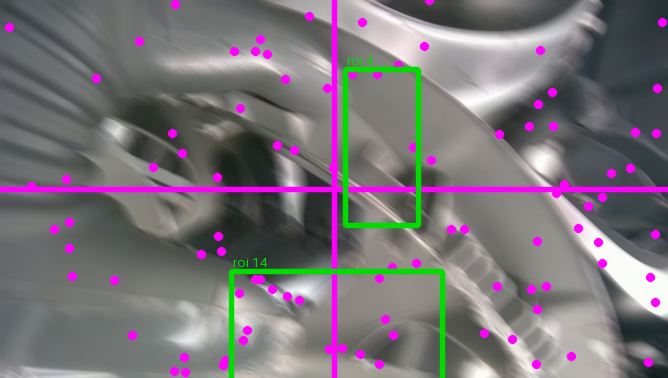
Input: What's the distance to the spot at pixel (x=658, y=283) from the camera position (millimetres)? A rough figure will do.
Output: 184 mm
